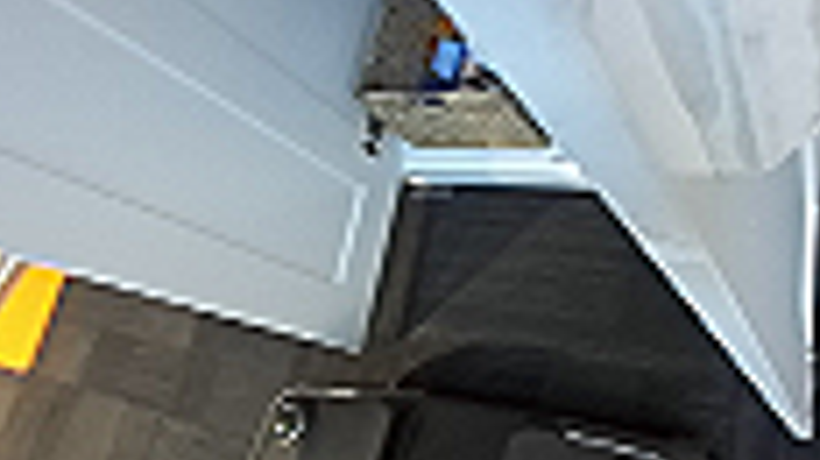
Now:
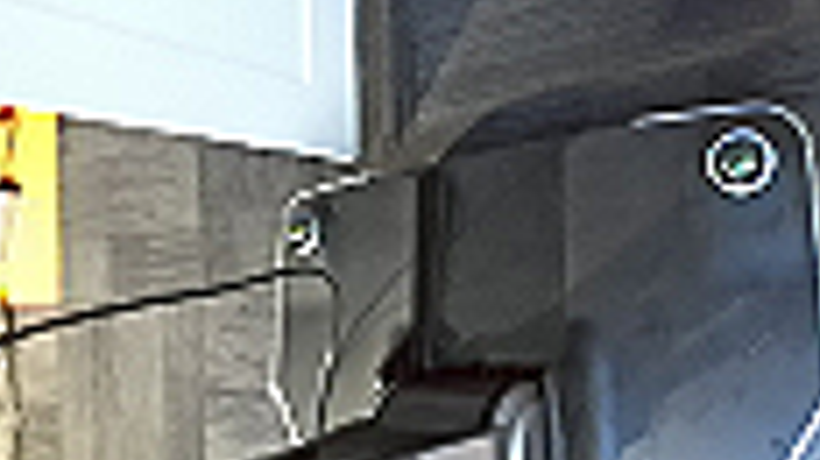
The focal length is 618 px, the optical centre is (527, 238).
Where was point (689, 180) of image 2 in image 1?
out of view
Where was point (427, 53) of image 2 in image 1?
[434, 276]
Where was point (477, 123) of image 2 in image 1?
[455, 349]
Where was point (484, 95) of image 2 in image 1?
[467, 328]
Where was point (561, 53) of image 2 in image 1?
[538, 318]
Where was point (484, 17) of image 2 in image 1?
[485, 267]
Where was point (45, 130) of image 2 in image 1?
hidden
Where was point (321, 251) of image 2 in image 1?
[299, 444]
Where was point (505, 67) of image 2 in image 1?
[491, 312]
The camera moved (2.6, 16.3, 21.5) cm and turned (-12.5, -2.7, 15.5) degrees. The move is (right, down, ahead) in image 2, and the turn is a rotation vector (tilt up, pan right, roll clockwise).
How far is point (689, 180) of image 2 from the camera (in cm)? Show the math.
Match in image 1: out of view, so can't triangulate
Estimated depth: about 55.9 cm
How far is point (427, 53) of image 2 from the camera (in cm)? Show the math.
Match in image 1: (434, 276)
Lens distortion: small
Corrected for the turn = (434, 276) rotated by (12.5, 2.7, -15.5) degrees = (458, 162)
Disparity in y = 162 - 53 = 109 px
Pixels from centre = 162 - 238 = -76 px
Depth = (focal length * move down - pixels from centre * move ahead) / disparity = (618 * 16.3 - (-76) * 21.5) / 109 = (10073.4 - (-1634)) / 109 = 11707.4 / 109 = 107.4 cm
